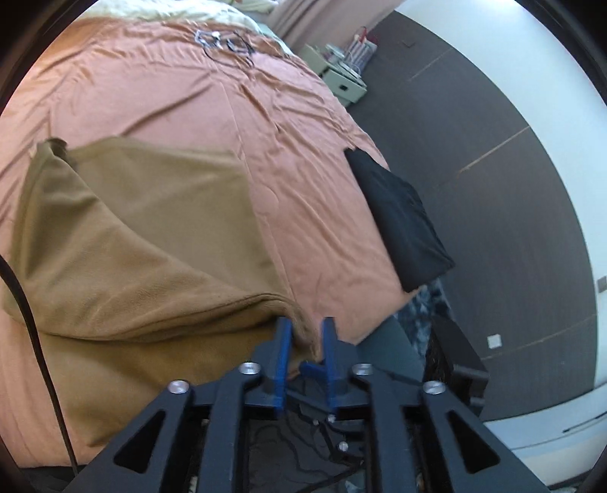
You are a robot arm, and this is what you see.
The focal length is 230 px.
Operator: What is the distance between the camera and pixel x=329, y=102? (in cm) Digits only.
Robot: 63.5
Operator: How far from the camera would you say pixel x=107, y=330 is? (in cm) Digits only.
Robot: 13.1
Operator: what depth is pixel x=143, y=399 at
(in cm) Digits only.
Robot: 13.6
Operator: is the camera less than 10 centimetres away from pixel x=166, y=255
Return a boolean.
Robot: false
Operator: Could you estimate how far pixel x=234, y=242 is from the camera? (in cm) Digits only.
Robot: 24.5
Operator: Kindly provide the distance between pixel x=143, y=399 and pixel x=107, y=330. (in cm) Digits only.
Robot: 6.4
